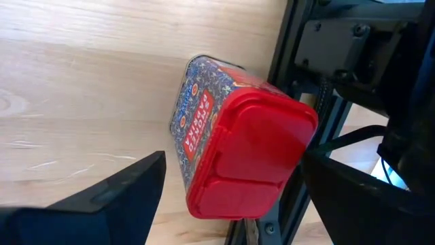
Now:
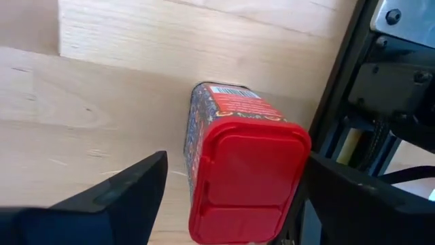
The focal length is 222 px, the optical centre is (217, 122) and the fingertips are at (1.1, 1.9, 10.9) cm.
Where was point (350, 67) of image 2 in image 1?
[295, 26]
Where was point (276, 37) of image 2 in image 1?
out of view
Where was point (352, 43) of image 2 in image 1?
[297, 1]
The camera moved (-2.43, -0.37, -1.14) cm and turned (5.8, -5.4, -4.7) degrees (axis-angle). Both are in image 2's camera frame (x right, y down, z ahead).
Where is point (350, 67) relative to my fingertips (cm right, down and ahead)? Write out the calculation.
Match in image 1: (295, 26)
Lens distortion: small
Corrected for the turn = (295, 26) rotated by (-5.8, 5.4, 4.7) degrees = (323, 56)
Parallax in x = 323 - 350 = -27 px
Pixels from centre = 323 - 217 = 106 px
Depth = (focal length * move right - pixels from centre * move ahead) / parallax = (222 * (-2.43) - 106 * (-1.14)) / (-27) = (-539.46 - (-120.84)) / (-27) = -418.62 / (-27) = 15.5 cm
Right of the camera = (x - centre x) * depth / focal length = (350 - 217) * 15.5 / 222 = 9.3 cm
Down from the camera = (y - centre y) * depth / focal length = (67 - 122) * 15.5 / 222 = -3.8 cm
Offset = (right, down, depth) - fingertips = (9.3, -3.8, 15.5) - (1.1, 1.9, 10.9) = (8.2, -5.7, 4.6) cm
Between the fingers? no
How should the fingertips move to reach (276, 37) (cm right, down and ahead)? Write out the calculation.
Match in image 1: out of view, so can't triangulate
Depth: about 15.5 cm
Right of the camera = (x - centre x) * depth / focal length = (276 - 217) * 15.5 / 222 = 4.1 cm
Down from the camera = (y - centre y) * depth / focal length = (37 - 122) * 15.5 / 222 = -5.9 cm
Offset = (right, down, depth) - fingertips = (4.1, -5.9, 15.5) - (1.1, 1.9, 10.9) = (3.0, -7.8, 4.6) cm
Between the fingers? no
